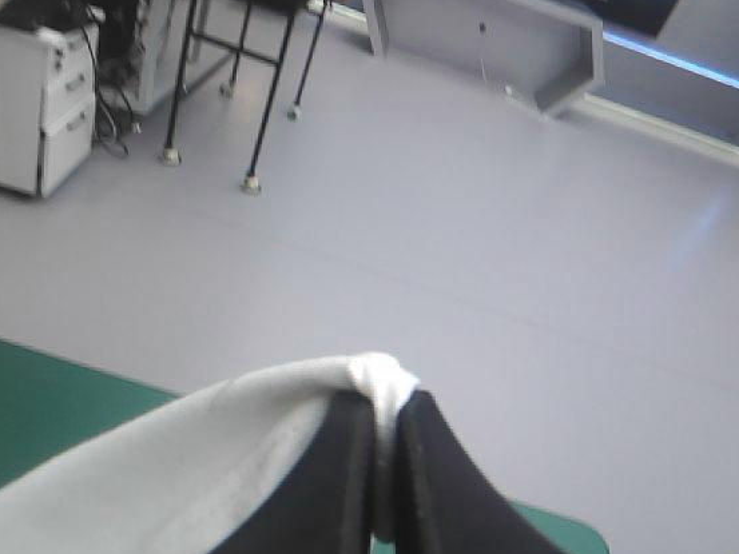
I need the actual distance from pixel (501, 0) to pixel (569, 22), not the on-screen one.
Approximately 396 millimeters.
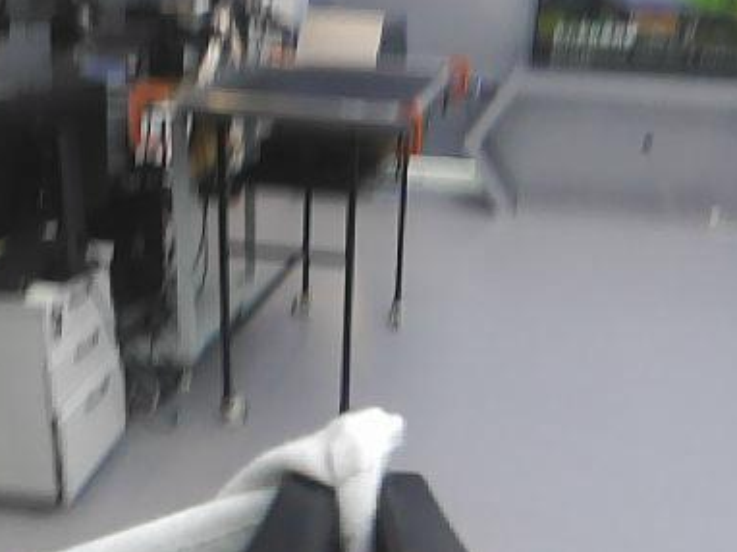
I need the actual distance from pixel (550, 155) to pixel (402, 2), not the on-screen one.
Approximately 1059 millimeters.
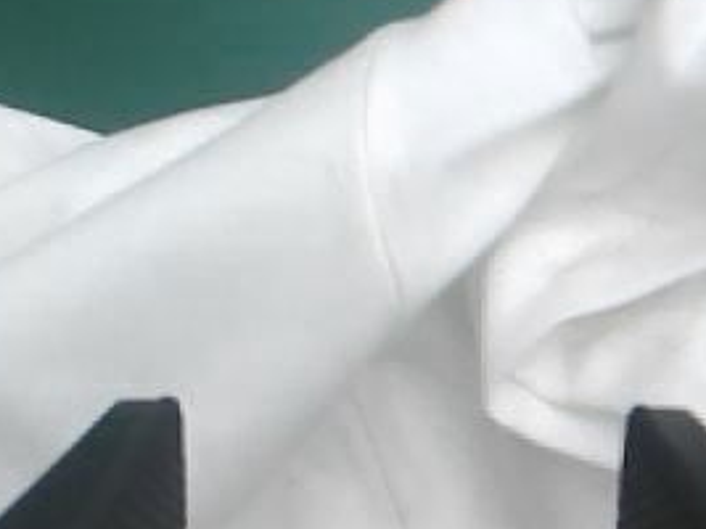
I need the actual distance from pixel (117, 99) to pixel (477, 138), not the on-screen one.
Approximately 71 millimeters.
